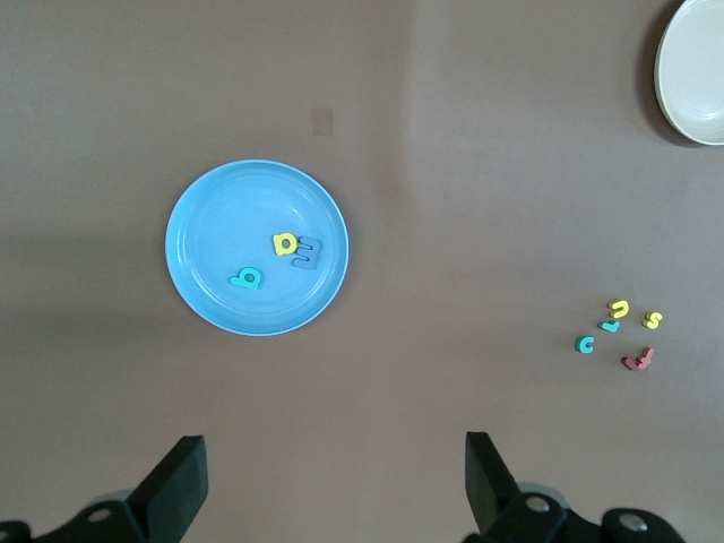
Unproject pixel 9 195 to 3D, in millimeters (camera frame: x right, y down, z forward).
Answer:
(-372, -85, 454)

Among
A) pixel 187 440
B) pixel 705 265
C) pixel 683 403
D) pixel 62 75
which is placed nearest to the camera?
pixel 187 440

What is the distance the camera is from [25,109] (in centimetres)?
44.1

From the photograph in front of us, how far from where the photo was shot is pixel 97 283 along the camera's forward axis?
0.487 m

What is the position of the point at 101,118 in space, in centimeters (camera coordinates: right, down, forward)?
(-27.6, -16.5, 45.4)

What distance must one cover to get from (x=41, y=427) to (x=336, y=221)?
1.385ft

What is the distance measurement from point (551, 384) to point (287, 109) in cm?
50.5

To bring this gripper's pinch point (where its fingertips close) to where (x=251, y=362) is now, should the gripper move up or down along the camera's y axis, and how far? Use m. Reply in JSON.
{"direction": "down", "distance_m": 0.043}

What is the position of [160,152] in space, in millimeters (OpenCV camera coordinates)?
(-222, -134, 470)

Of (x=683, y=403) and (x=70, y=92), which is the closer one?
(x=70, y=92)

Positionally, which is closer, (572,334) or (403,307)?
(403,307)

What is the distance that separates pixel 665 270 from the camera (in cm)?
61.3

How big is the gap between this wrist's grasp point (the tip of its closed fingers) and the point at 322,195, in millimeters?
362

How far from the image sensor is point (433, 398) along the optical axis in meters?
0.592

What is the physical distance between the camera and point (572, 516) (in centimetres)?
10.5

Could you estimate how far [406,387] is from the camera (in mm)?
581

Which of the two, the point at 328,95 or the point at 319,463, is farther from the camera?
the point at 319,463

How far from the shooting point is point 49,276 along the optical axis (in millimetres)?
477

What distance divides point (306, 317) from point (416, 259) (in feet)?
0.503

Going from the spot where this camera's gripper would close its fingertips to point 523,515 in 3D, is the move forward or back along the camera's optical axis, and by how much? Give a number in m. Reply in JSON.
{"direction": "back", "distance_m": 0.064}

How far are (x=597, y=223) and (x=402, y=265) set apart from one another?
27.2 centimetres

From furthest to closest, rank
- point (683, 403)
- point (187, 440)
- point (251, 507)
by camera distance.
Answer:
point (683, 403) → point (251, 507) → point (187, 440)

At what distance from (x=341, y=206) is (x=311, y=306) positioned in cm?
12.3

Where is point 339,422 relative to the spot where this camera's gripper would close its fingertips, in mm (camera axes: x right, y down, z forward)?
(-23, 129, 411)

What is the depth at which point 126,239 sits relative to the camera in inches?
18.98

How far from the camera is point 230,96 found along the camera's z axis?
471 millimetres

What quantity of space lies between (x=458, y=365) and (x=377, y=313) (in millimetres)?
137
